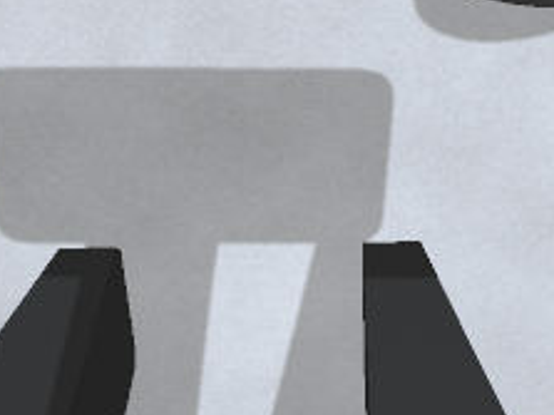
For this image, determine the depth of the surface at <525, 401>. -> The depth is 19.0 cm.
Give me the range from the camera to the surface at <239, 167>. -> 16.7 cm or so.
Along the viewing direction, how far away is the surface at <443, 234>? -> 17.3 cm from the camera.
